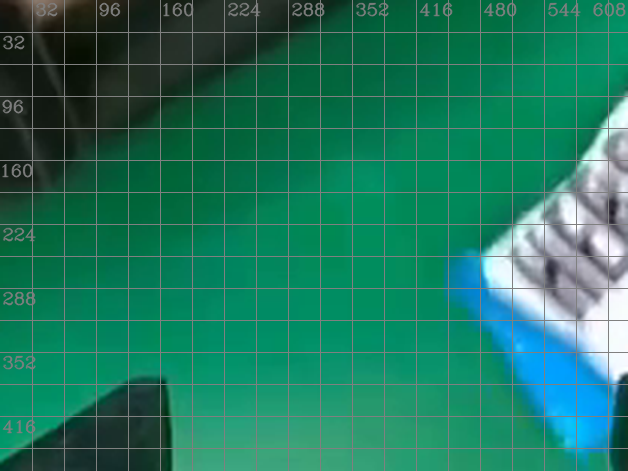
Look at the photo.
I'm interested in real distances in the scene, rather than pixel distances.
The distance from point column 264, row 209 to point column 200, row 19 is 34 millimetres.
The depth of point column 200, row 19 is 148 millimetres.
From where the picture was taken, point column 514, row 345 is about 148 millimetres away.
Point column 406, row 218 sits 159 millimetres from the camera.
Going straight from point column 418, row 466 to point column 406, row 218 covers 42 millimetres.
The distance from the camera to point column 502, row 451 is 160 millimetres.
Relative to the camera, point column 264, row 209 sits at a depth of 165 millimetres.
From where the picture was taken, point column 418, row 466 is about 164 millimetres away.
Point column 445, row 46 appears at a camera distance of 154 millimetres.
